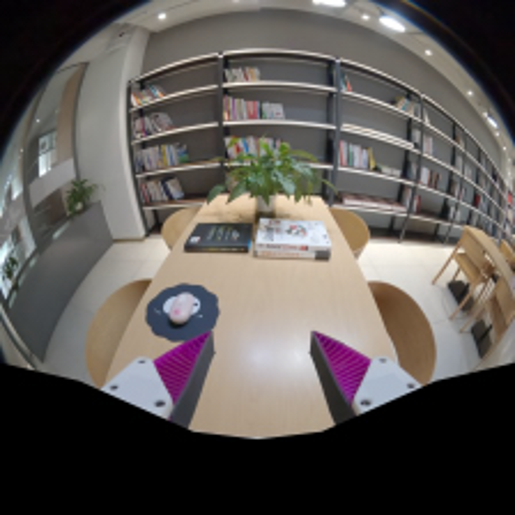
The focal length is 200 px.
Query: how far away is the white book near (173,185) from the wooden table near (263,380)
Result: 230.4 cm
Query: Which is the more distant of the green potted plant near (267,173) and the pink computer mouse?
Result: the green potted plant
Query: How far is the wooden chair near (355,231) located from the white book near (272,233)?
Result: 55.3 cm
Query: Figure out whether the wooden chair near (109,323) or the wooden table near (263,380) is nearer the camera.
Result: the wooden table
